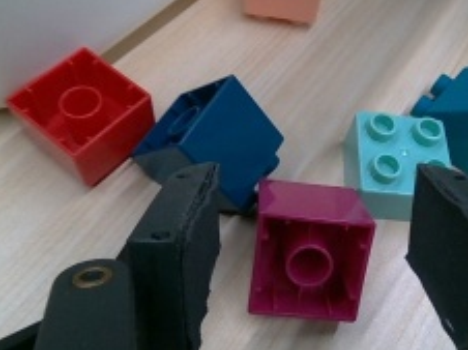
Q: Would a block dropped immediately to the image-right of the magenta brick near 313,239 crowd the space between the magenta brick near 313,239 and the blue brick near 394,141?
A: Yes.
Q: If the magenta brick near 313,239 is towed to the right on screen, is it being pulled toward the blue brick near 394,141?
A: Yes.
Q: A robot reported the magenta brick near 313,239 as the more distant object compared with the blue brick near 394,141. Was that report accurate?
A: No.
